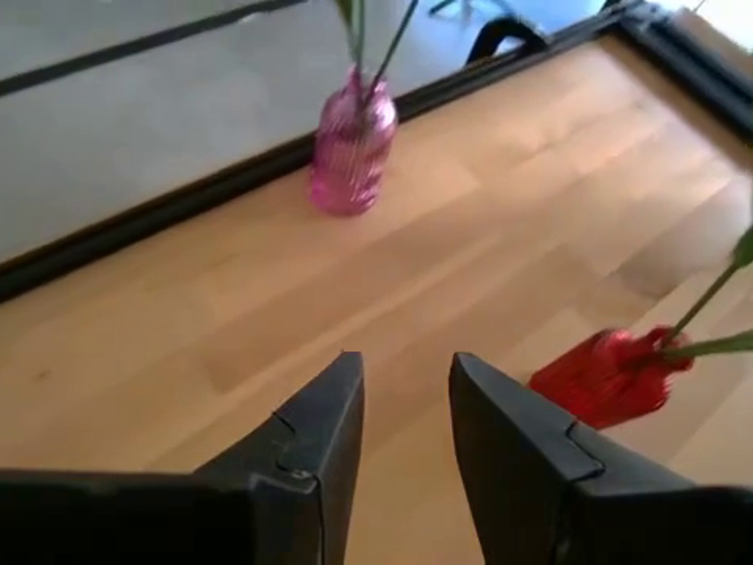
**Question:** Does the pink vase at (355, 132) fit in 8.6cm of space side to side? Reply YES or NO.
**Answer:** YES

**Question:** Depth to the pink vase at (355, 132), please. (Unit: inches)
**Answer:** 15.1in

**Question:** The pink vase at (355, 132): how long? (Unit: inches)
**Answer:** 4.6in

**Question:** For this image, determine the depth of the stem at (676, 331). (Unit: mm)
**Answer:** 302mm

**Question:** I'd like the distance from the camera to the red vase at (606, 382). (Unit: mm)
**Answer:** 332mm

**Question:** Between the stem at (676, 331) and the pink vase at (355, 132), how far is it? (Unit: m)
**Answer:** 0.252m

